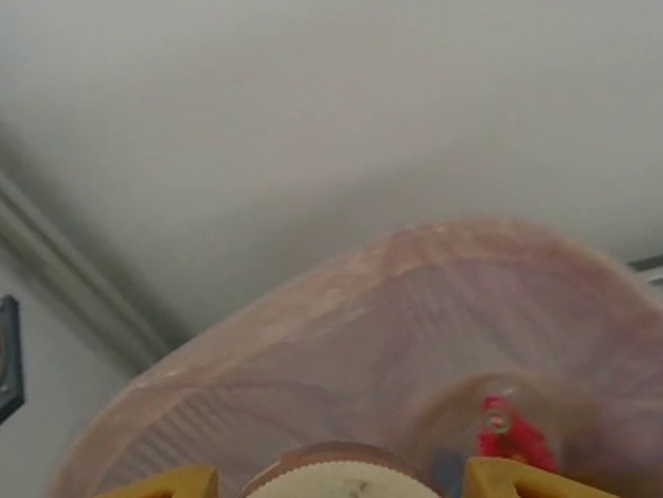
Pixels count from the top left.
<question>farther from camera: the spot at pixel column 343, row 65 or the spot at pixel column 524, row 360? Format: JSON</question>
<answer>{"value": "spot at pixel column 343, row 65"}</answer>
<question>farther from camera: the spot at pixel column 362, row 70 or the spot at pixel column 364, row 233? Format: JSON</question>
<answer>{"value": "spot at pixel column 364, row 233"}</answer>
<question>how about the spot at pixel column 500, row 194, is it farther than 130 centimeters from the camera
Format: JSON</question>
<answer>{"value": false}</answer>
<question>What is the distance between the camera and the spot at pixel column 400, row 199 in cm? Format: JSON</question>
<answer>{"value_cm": 57.5}</answer>
